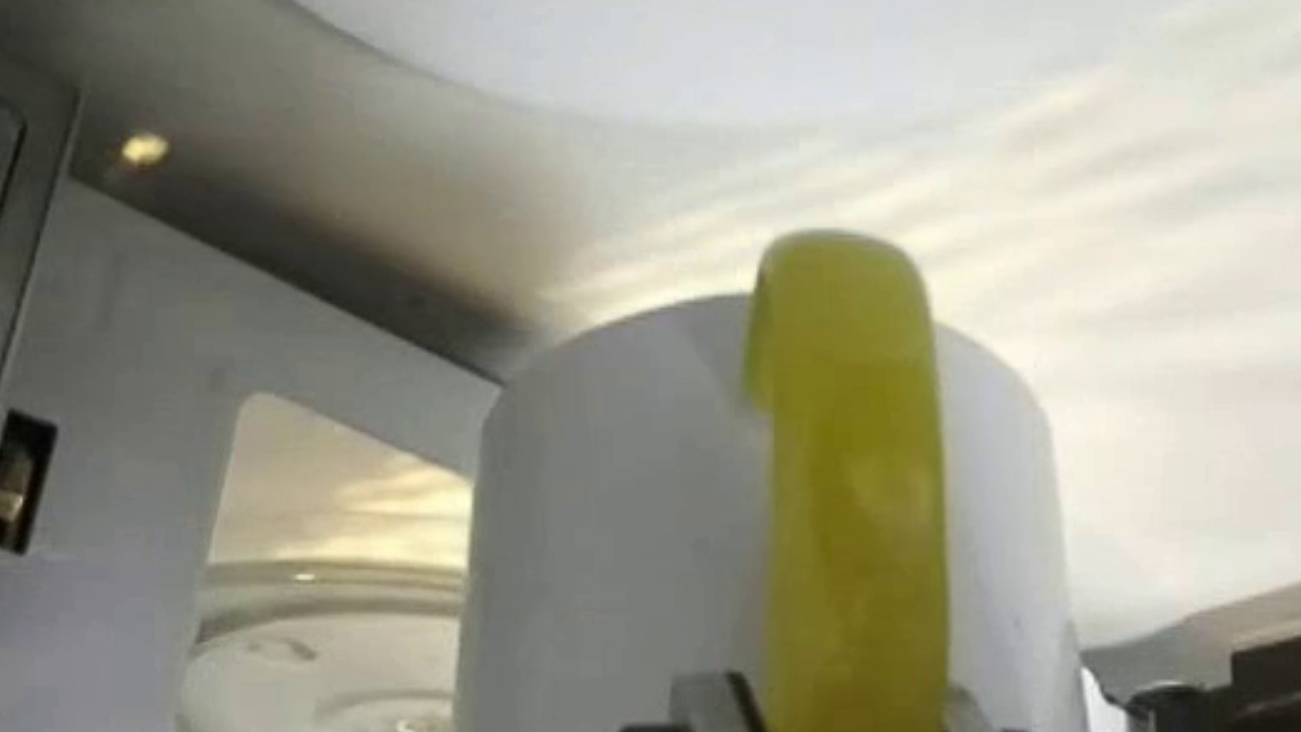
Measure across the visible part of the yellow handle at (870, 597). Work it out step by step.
True size: about 1.6 cm
Opposite edges: (766, 602), (944, 595)
Size in the image = sqrt((944 - 766)^2 + (602 - 595)^2) = 178 px
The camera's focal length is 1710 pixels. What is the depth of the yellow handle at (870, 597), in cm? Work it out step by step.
Depth = focal length * true size / size in the image = 1710 * 1.6 / 178 = 15.4 cm
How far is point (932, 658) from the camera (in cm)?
15.7
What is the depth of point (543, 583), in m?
0.190
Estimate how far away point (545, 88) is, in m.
0.303
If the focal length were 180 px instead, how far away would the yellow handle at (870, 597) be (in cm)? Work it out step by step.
Depth = focal length * true size / size in the image = 180 * 1.6 / 178 = 1.6 cm
